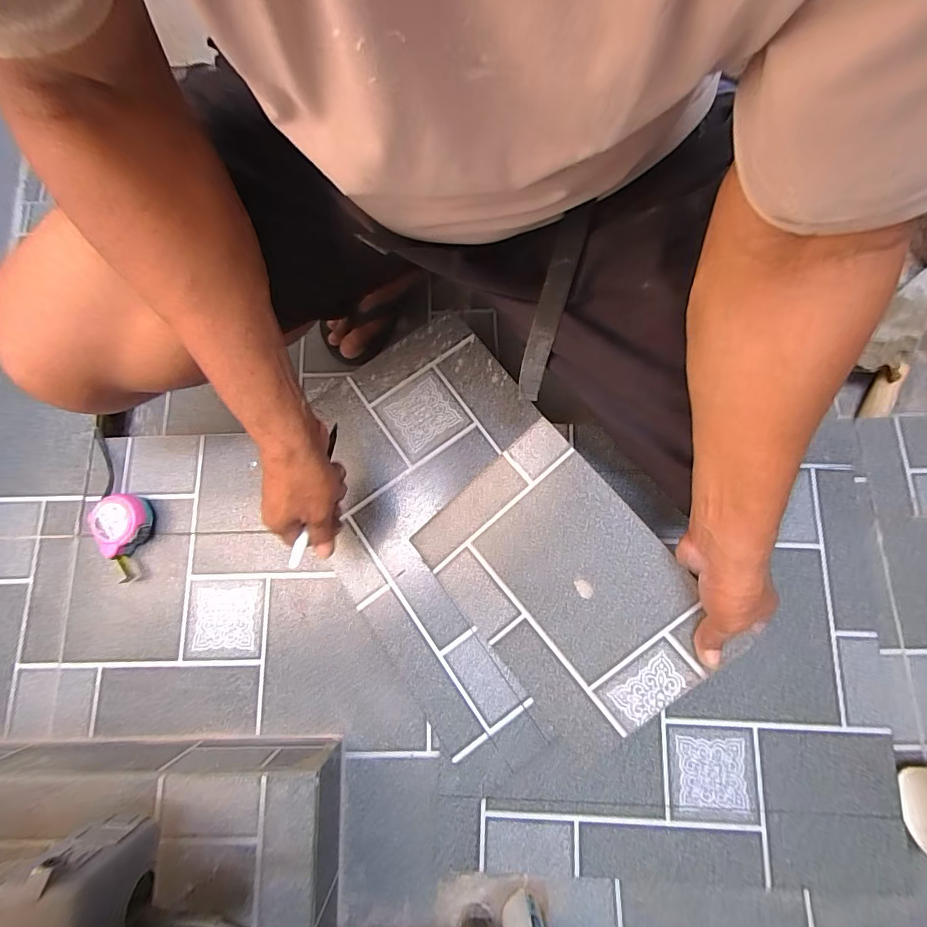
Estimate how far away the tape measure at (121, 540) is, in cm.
54.4
